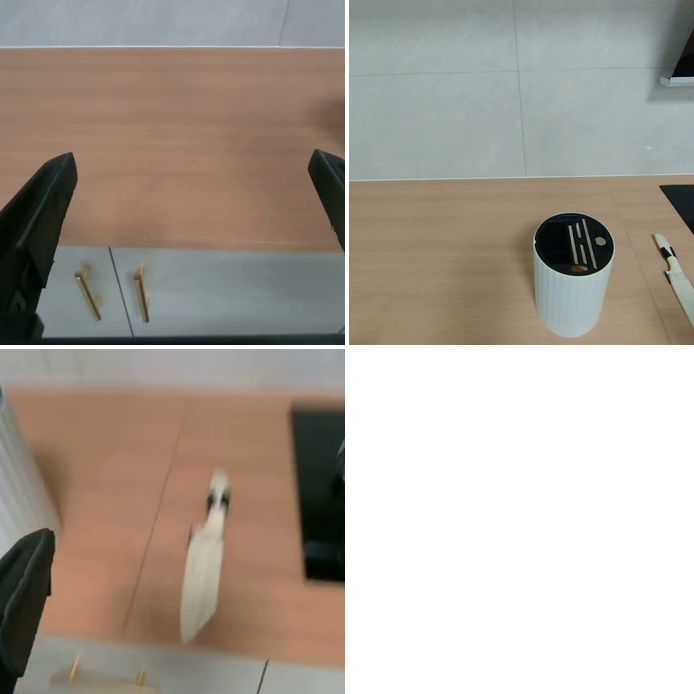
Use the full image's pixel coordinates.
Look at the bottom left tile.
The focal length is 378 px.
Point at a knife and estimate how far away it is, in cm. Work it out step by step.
Pixel: (201, 575)
Edge pixels: (187, 555), (222, 559)
Span in pixels = sqrt((222 - 187)^2 + (559 - 555)^2) = 35 px
Real span ≈ 4.4 cm
Distance from the camera = focal length * real span / span in pixels = 378 * 4.4 / 35 = 47.5 cm
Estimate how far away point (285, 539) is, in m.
0.488
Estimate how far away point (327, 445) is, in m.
0.613
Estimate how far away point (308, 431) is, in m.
0.643
